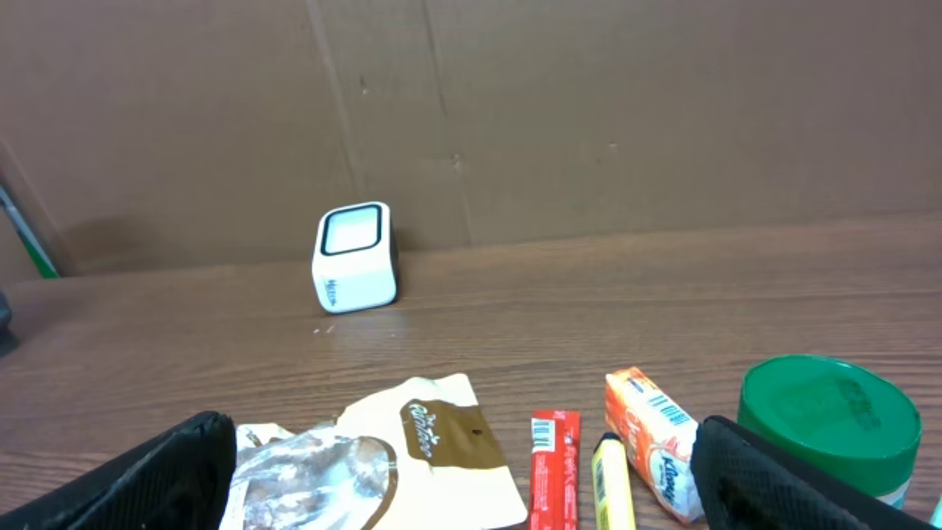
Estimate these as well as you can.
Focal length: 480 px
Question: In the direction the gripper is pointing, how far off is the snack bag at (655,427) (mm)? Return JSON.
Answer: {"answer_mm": 128}

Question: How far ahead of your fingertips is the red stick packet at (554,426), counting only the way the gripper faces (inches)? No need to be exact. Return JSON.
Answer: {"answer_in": 7}

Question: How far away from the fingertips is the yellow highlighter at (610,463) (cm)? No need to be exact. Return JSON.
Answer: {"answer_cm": 22}

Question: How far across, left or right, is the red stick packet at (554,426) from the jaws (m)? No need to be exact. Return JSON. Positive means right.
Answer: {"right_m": 0.06}

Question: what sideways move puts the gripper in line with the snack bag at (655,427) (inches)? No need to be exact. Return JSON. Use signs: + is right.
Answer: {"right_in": 4}

